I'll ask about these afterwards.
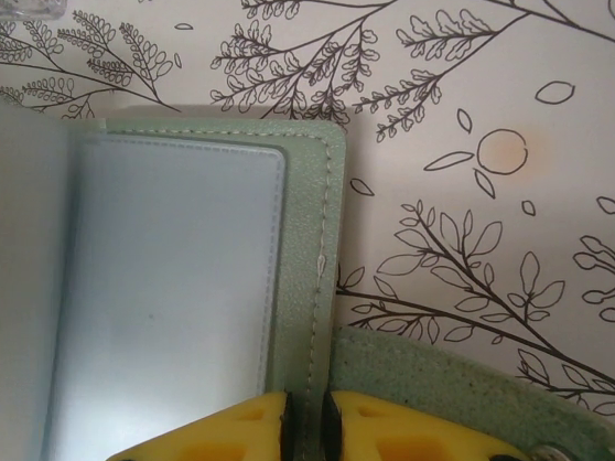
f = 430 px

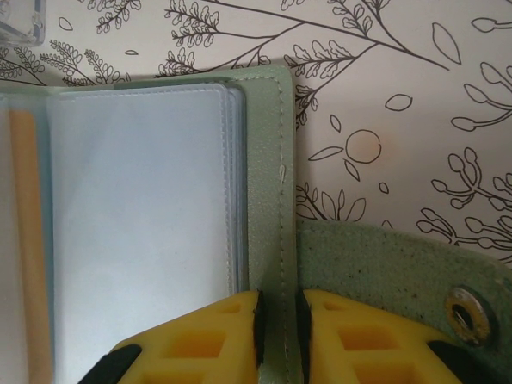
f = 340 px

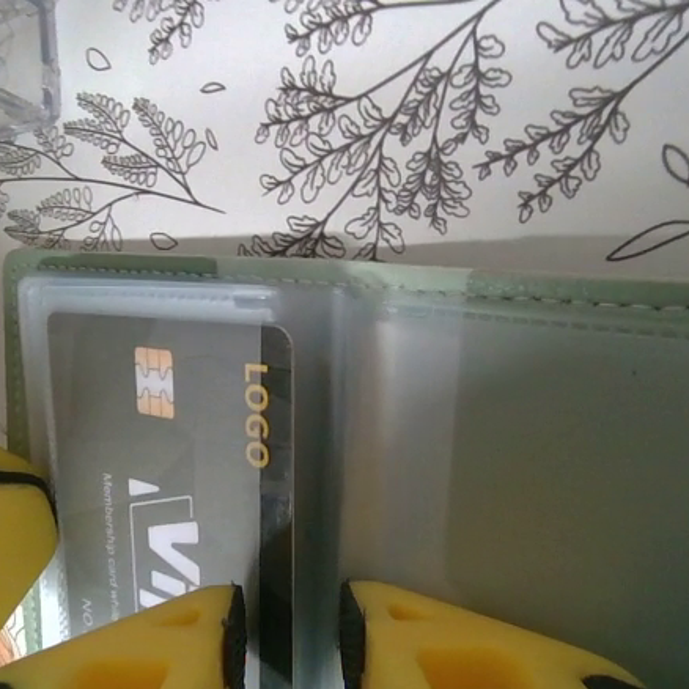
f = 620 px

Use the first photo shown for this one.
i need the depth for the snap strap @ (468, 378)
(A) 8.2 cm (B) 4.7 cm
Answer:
A
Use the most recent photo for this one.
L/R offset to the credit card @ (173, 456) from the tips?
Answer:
2.0 cm to the left
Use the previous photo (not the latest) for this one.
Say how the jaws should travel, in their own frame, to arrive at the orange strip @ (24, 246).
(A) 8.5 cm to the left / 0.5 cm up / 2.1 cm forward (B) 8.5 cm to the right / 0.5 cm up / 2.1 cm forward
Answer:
A
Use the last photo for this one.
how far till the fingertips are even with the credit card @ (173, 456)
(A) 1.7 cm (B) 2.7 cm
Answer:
A
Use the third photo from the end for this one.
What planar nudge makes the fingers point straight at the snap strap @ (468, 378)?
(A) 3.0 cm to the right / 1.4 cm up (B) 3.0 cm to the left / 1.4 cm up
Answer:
A
